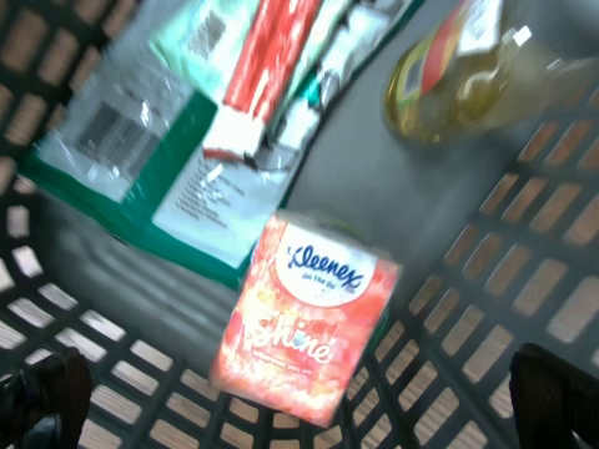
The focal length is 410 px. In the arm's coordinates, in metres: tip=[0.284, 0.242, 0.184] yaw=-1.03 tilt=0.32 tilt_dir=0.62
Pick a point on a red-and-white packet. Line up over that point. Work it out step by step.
Red-and-white packet: at (320, 282)
Where the gripper would land: (301, 294)
Error right in the image: about 0.007 m
Error up in the image: about 0.005 m
Image right, in the arm's axes = (cos(yaw), sin(yaw)) = (cos(-1.03), sin(-1.03)) = (0.515, -0.857)
Image up, in the arm's axes = (-sin(yaw), cos(yaw)) = (0.857, 0.515)
Move = error right * image right + error up * image up = 0.007 * (0.515, -0.857) + 0.005 * (0.857, 0.515) = (0.008, -0.003) m
New position = tip + move = (0.284, 0.242) + (0.008, -0.003) = (0.292, 0.239) m
Length of the move = sqrt(0.008^2 + (-0.003)^2) = 0.009 m
Lined up to begin with (within 0.02 m)? 0.009 < 0.02, so yes
